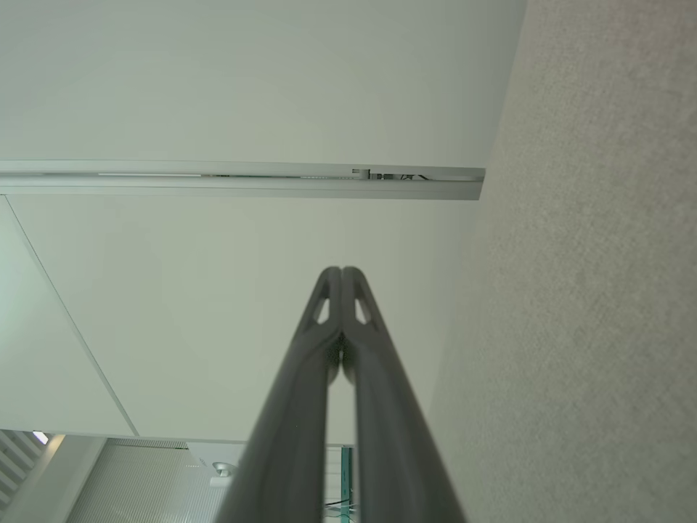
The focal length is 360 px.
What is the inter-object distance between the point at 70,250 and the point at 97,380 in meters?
0.497

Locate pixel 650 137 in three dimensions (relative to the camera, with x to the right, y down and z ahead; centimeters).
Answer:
(13.8, -5.7, 15.8)

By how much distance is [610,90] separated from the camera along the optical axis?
7.21 inches

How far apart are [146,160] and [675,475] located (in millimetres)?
837

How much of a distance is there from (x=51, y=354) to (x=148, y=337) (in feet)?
1.094

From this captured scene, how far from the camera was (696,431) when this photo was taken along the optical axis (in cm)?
13.6

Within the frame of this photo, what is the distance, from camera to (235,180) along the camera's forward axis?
2.349 ft

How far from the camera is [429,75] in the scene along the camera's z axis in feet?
1.949

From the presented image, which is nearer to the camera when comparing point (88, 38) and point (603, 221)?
point (603, 221)

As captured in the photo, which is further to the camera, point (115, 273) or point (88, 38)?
point (115, 273)

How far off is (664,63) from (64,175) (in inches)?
37.15

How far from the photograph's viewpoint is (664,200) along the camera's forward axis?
0.151 metres

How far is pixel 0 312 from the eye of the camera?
93.5cm

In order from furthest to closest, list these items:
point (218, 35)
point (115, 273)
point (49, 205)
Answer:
1. point (115, 273)
2. point (49, 205)
3. point (218, 35)

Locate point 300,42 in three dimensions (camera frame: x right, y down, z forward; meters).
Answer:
(-0.078, -0.360, 0.574)

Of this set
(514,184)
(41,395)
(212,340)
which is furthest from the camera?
(41,395)

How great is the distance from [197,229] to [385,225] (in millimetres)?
413

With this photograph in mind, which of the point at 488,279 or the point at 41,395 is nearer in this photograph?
the point at 488,279

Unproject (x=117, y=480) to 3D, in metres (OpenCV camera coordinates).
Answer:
(-1.861, 1.765, 2.781)

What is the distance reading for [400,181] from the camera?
0.707 meters

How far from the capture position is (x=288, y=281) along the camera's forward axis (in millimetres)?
853

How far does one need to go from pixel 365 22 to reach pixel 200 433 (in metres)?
1.333

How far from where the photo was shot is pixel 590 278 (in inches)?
7.83
